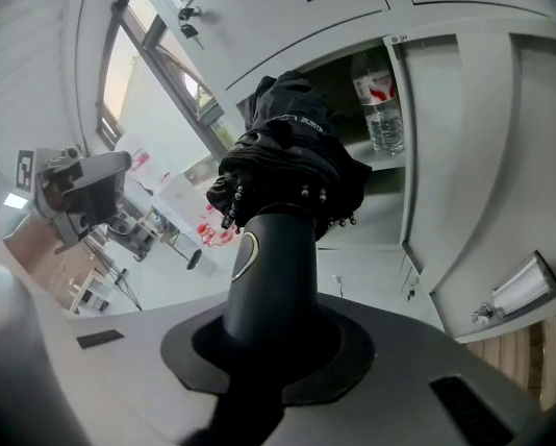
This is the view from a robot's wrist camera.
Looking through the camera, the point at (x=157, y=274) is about 2237 millimeters away.
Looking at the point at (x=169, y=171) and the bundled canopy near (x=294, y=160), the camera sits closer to the bundled canopy near (x=294, y=160).
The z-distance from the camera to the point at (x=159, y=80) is 777 millimeters.
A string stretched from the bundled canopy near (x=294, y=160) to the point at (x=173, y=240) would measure 2110 millimeters.
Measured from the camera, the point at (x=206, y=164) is 1554 millimeters away.
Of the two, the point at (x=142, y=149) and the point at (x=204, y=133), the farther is the point at (x=204, y=133).
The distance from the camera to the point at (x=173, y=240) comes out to 1739 millimeters.
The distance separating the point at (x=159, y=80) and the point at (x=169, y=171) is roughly 767 millimeters.
